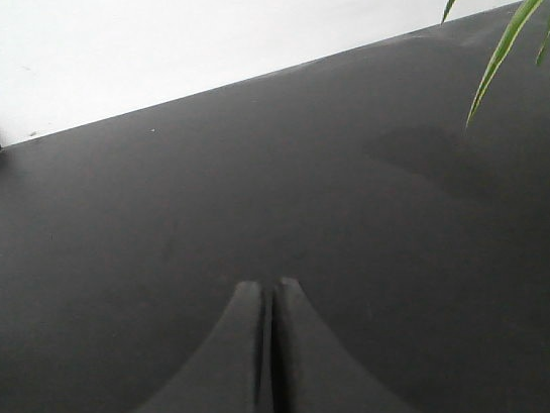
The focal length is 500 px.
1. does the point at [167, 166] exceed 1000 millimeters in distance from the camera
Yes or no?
No.
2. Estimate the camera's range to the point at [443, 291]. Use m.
0.331 meters.
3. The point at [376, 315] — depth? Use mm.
327 millimeters.
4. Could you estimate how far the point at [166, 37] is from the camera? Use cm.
79.6 centimeters.
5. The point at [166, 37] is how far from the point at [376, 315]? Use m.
0.630 meters.
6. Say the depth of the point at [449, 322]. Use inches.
12.2 inches.
